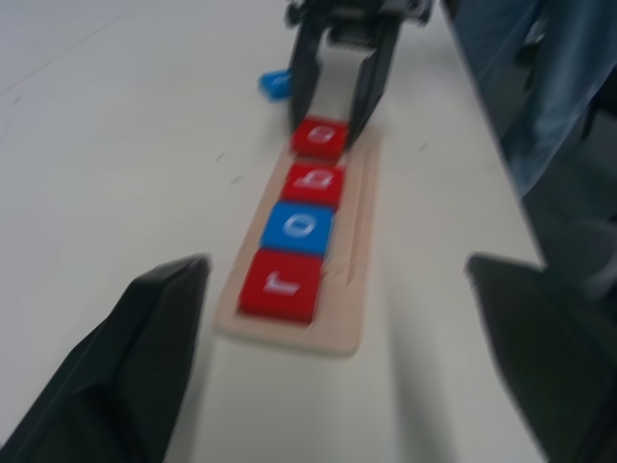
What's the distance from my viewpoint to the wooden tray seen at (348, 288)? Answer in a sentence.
It's about 0.169m away.
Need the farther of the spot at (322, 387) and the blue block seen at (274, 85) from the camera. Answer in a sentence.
The blue block seen at (274, 85), it's more distant.
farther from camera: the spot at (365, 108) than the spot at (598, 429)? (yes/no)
yes
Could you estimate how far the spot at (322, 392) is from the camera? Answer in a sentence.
The camera is 0.143m from the spot at (322, 392).
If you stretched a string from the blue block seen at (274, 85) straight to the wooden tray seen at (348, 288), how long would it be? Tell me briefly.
Roughly 0.196m.
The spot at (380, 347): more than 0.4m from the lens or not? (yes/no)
no
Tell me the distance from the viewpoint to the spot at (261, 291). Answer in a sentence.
That's 0.158m.
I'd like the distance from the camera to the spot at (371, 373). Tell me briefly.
0.148m.
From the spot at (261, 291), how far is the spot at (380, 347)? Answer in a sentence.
That's roughly 0.054m.
